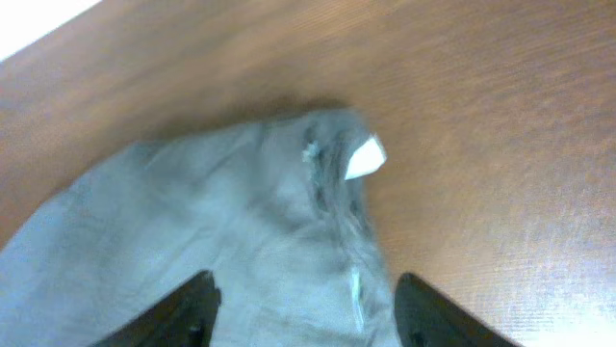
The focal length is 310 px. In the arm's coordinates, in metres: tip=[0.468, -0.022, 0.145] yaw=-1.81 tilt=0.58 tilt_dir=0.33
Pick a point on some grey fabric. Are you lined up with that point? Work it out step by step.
Grey fabric: pixel (232, 201)
Going straight down, the gripper lands at: (373, 227)
Gap right in the image ≈ -0.126 m
Gap up in the image ≈ 0.018 m
Image right, in the arm's axes = (cos(yaw), sin(yaw)) = (cos(-1.81), sin(-1.81)) = (-0.237, -0.972)
Image up, in the arm's axes = (-sin(yaw), cos(yaw)) = (0.972, -0.237)
Move = gap right × image right + gap up × image up = -0.126 × (-0.237, -0.972) + 0.018 × (0.972, -0.237) = (0.047, 0.118) m
New position = tip + move = (0.468, -0.022) + (0.047, 0.118) = (0.515, 0.096) m
Distance to move = √(0.047² + 0.118²) = 0.127 m
Lined up (within 0.02 m)? 0.127 ≥ 0.02, so no
